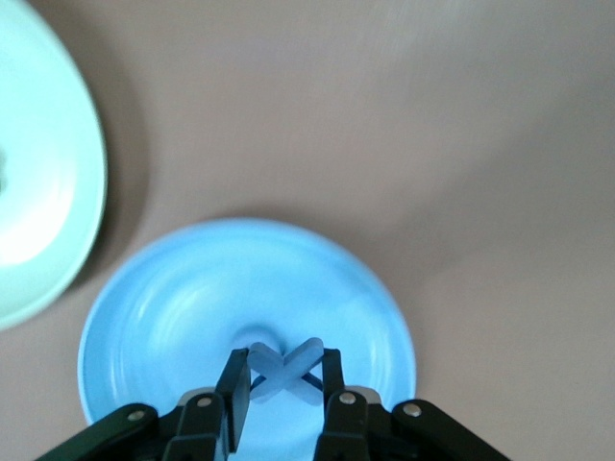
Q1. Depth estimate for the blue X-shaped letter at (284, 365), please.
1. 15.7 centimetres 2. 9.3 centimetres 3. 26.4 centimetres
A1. 1

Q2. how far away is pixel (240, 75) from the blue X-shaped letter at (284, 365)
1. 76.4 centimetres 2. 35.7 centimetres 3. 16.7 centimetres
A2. 3

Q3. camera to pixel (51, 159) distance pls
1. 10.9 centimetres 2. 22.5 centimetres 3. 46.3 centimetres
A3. 2

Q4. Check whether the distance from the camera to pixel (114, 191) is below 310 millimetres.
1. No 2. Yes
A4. 2

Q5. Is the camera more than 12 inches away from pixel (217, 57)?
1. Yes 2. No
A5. 2

